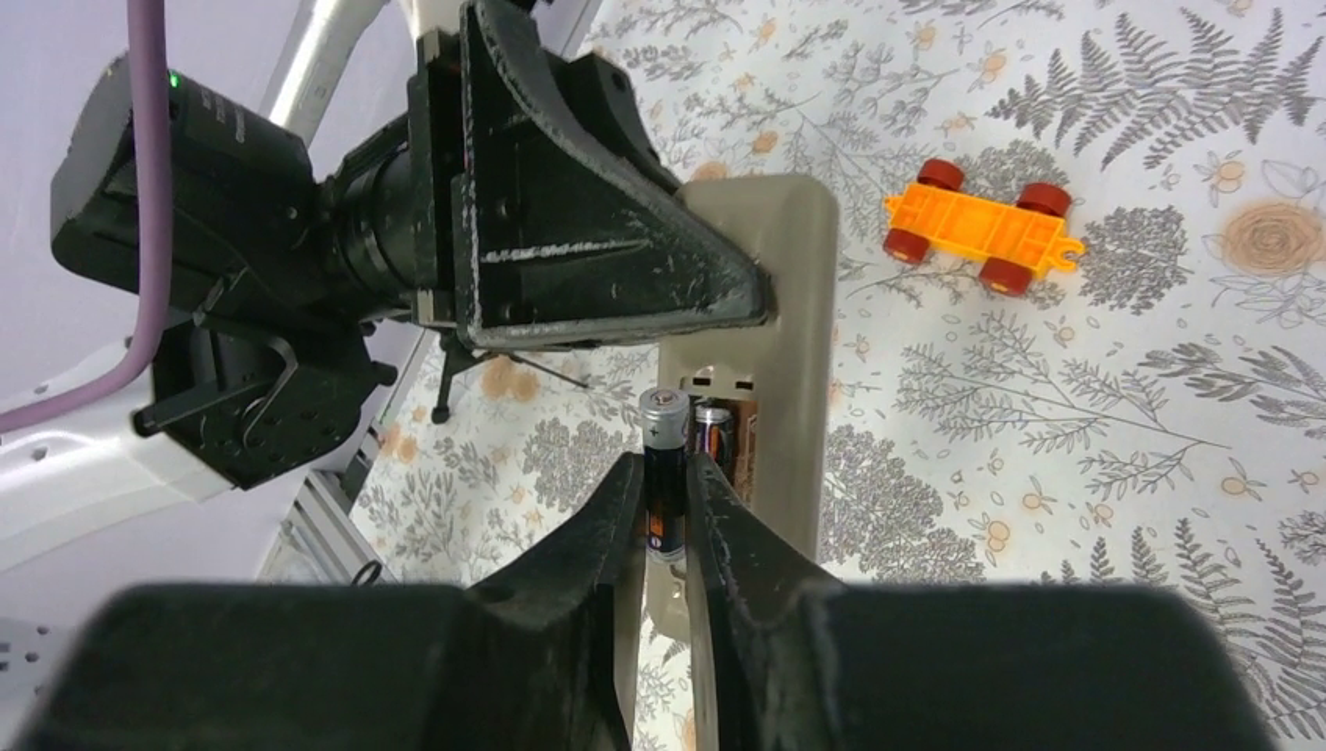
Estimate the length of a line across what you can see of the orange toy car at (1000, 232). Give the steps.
True size ≈ 11.6 cm
Edges: (885, 207), (1082, 251)
Size in the image = sqrt((1082 - 885)^2 + (251 - 207)^2) = 202 px
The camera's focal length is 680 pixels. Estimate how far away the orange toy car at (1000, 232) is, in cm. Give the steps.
Depth = focal length * true size / size in the image = 680 * 11.6 / 202 = 39.0 cm
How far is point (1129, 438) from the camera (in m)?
0.35
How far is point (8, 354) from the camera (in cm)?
56.0
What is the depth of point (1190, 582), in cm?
32.6
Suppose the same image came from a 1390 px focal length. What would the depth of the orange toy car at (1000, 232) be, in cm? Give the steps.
Depth = focal length * true size / size in the image = 1390 * 11.6 / 202 = 79.8 cm
